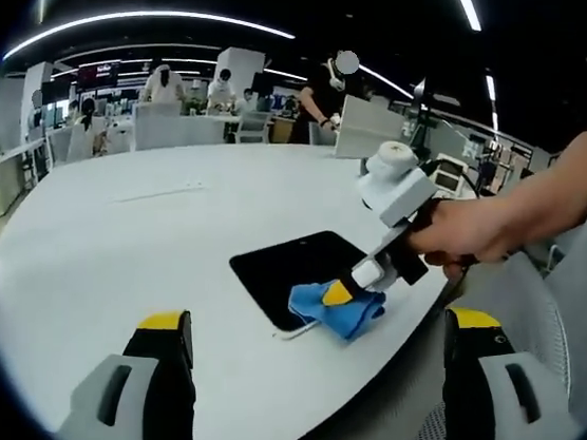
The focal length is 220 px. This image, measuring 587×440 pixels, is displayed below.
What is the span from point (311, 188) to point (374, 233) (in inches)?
11.45

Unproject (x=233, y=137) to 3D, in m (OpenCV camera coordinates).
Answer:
(-0.912, -1.229, 3.131)

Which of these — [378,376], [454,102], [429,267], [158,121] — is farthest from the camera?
[454,102]

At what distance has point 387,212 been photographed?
0.196 m

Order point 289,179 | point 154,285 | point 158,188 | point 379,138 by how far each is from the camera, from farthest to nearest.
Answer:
1. point 379,138
2. point 289,179
3. point 158,188
4. point 154,285

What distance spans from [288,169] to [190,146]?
2.128ft

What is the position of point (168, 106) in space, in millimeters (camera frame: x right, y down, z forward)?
(-1180, -1045, 1642)

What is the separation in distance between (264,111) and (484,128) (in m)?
5.035

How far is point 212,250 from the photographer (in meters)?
0.377

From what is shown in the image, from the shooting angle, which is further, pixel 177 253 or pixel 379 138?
pixel 379 138

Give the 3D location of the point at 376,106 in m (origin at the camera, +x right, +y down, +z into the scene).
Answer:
(0.500, -0.716, 1.197)

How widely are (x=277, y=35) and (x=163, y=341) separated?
535.5cm

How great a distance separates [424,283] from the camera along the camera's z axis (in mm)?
359

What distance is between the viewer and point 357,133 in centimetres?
121.1

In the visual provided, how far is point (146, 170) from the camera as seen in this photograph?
2.399 feet

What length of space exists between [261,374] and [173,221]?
37.3 cm

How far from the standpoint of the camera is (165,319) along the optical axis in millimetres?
89

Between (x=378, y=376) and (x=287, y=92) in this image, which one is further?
(x=287, y=92)

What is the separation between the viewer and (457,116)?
392.4cm

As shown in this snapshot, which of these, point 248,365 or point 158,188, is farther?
point 158,188

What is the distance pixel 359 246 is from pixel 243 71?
5110 mm

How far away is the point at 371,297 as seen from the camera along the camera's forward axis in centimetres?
23.5

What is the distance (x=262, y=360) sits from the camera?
214 mm
